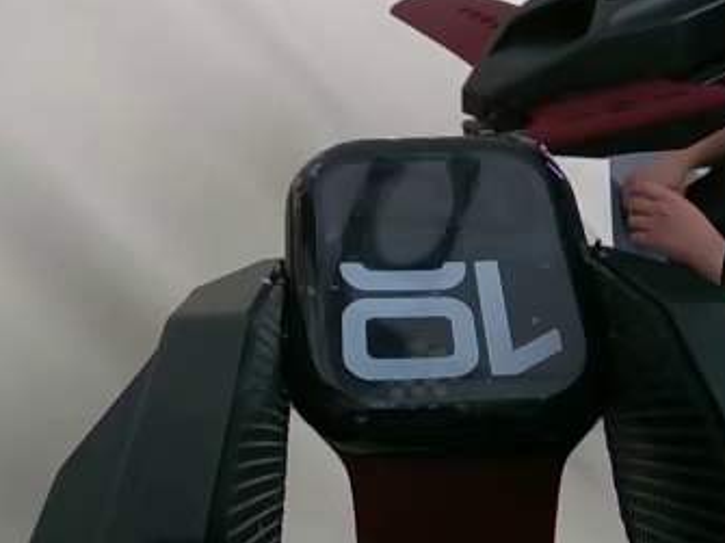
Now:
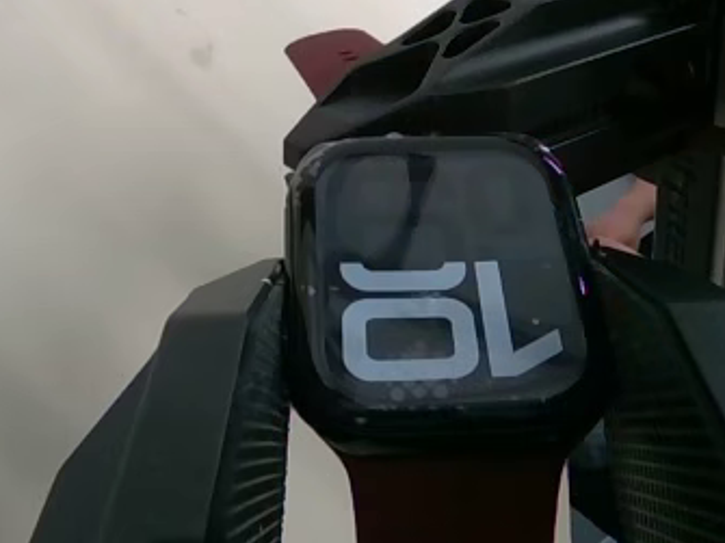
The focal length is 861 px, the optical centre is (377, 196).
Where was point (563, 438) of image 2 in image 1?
on the gripper
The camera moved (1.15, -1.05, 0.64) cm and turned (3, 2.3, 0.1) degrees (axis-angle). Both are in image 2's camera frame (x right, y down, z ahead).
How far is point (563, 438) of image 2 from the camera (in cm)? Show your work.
Match in image 1: it moves with the camera, so can't triangulate
Estimated depth ≈ 8.5 cm
